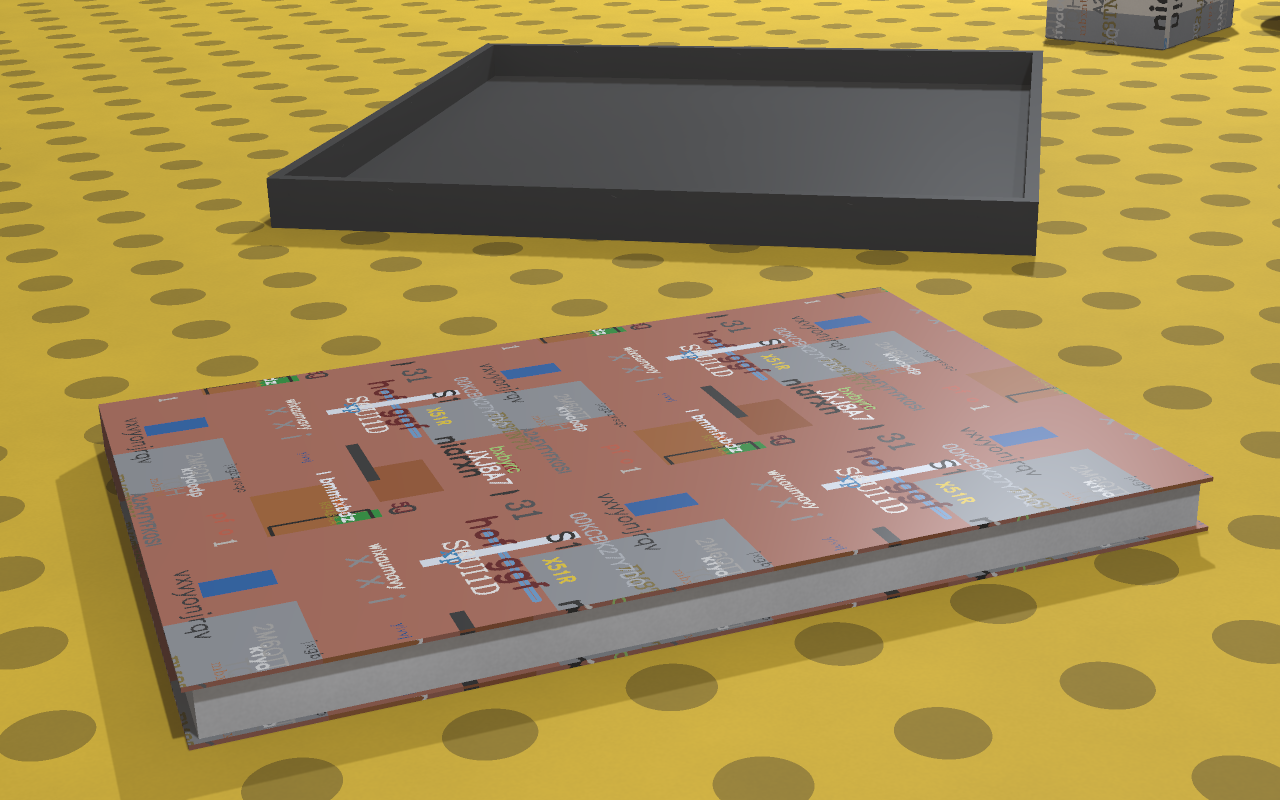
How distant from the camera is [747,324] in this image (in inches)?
18.79

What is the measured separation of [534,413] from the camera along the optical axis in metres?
0.421

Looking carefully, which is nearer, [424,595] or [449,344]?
[424,595]

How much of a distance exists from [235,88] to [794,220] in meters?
0.386

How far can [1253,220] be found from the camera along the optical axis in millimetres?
605

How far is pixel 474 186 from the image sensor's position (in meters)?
0.605

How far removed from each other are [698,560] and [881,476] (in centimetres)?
5.6

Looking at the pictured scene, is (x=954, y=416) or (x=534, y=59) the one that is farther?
(x=534, y=59)

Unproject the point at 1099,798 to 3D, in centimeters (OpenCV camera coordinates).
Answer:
(7.5, 6.5, 29.0)

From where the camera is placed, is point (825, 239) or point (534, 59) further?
point (534, 59)

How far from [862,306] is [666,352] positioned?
64 mm

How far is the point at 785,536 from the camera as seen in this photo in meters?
0.355

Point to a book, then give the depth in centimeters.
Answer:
(599, 501), 37.3 centimeters

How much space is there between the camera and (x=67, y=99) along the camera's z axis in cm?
85.0

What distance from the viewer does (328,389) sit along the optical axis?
439 mm

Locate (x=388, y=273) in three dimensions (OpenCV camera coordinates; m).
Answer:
(-0.081, -0.041, 0.572)

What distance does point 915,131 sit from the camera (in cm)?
72.9

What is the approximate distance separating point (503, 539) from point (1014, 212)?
0.895 feet
